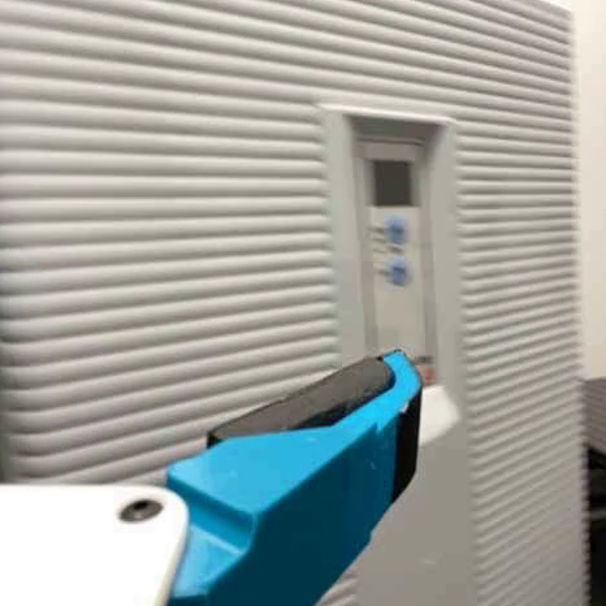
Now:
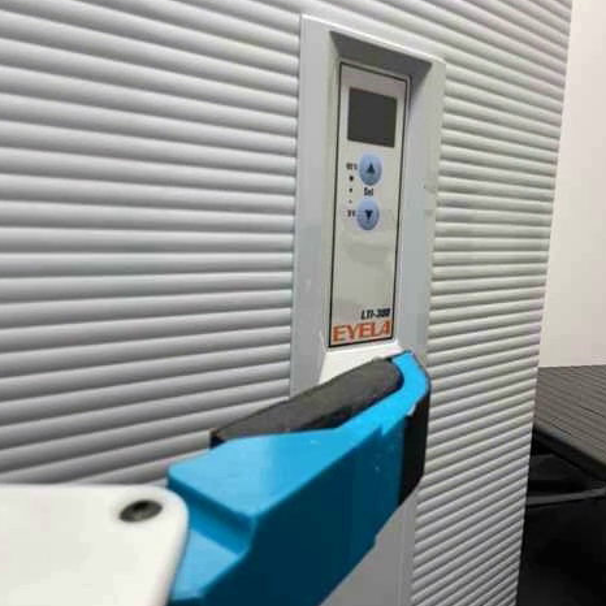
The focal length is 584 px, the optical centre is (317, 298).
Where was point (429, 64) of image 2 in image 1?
[439, 126]
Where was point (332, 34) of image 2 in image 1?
[346, 117]
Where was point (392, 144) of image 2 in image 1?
[413, 202]
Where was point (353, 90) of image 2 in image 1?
[372, 162]
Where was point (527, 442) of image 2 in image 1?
[573, 462]
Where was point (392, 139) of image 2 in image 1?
[412, 197]
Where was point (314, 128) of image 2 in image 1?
[338, 200]
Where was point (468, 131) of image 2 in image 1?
[483, 178]
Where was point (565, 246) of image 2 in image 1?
[601, 256]
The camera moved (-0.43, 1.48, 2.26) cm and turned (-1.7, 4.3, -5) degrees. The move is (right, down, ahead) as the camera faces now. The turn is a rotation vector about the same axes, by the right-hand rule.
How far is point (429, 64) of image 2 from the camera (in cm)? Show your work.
Match in image 1: (439, 126)
Lens distortion: small
With the camera's turn undone = (439, 126) rotated by (1.7, -4.3, 5) degrees = (410, 119)
Disparity in y = 119 - 64 = 55 px
Pixels from centre = 119 - 298 = -179 px
Depth = (focal length * move down - pixels from centre * move ahead) / disparity = (584 * 1.48 - (-179) * 2.26) / 55 = (864.32 - (-404.54)) / 55 = 1268.86 / 55 = 23.1 cm
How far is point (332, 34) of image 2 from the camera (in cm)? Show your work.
Match in image 1: (346, 117)
Lens distortion: small
With the camera's turn undone = (346, 117) rotated by (1.7, -4.3, 5) degrees = (319, 100)
Disparity in y = 100 - 34 = 66 px
Pixels from centre = 100 - 298 = -198 px
Depth = (focal length * move down - pixels from centre * move ahead) / disparity = (584 * 1.48 - (-198) * 2.26) / 66 = (864.32 - (-447.48)) / 66 = 1311.8 / 66 = 19.9 cm
